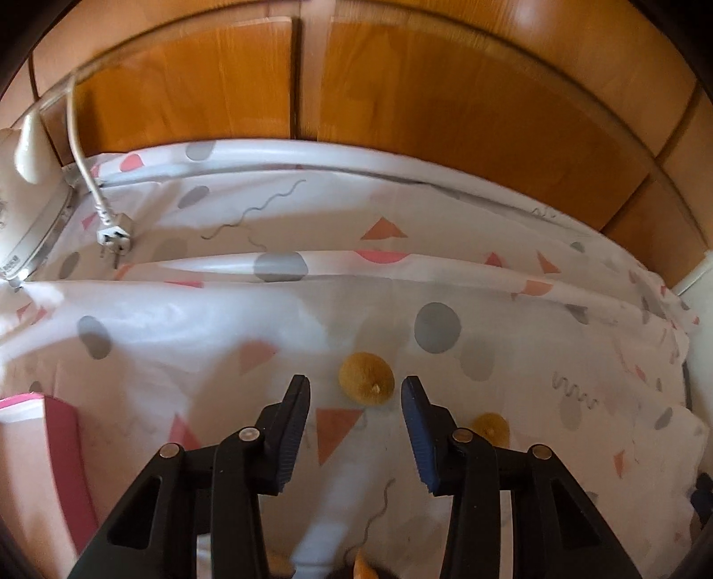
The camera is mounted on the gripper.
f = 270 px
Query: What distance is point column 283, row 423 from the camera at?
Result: 7.7 centimetres
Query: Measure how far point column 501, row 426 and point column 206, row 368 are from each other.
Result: 16.3 centimetres
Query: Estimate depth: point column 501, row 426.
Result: 12.3 centimetres
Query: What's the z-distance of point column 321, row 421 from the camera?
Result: 13.2 centimetres
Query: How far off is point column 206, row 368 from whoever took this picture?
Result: 13.2 centimetres
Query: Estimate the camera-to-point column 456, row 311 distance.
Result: 16.0 centimetres
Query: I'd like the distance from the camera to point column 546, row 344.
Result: 16.8 centimetres
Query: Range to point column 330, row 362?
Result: 14.6 centimetres
